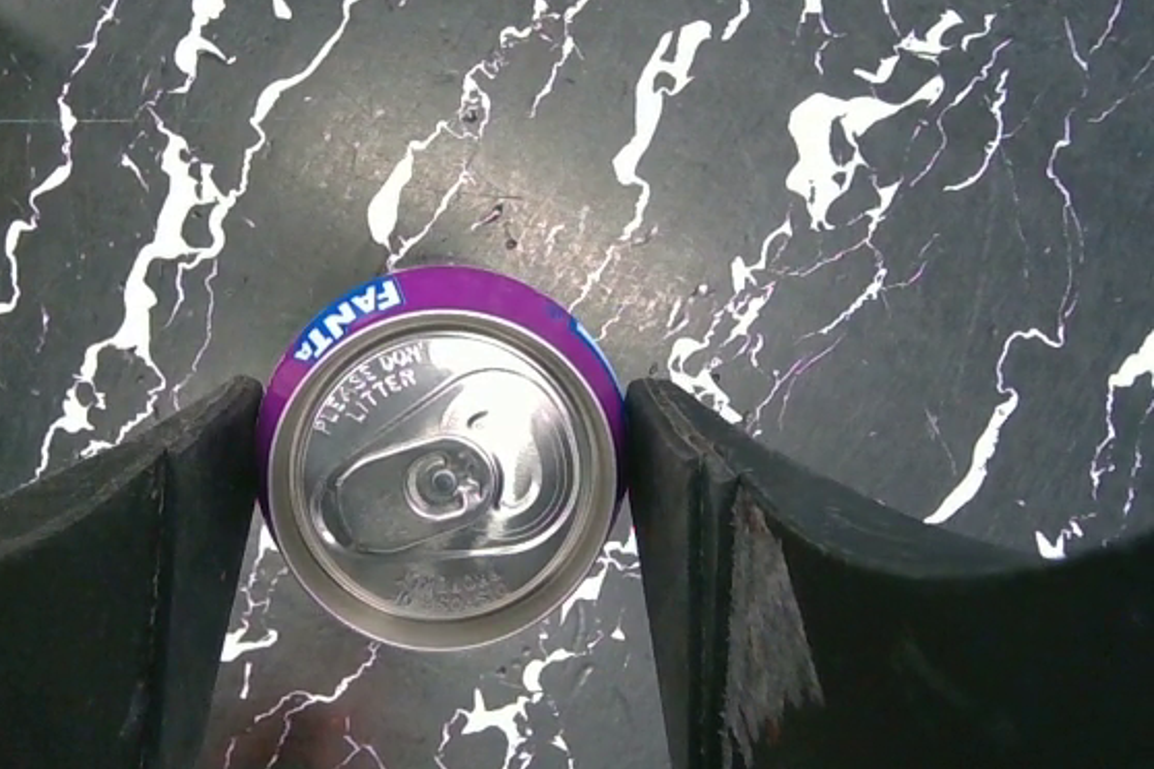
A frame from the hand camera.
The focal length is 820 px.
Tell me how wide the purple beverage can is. approx. 0.056 m
